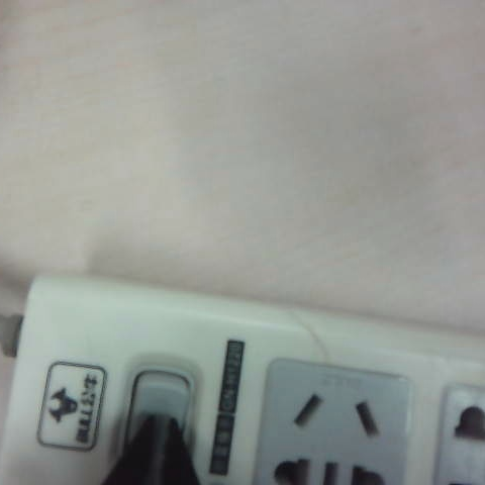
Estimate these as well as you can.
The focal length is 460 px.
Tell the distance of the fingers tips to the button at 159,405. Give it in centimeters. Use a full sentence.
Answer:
From the end effector fingertips to the button at 159,405 it is 0.6 centimeters.
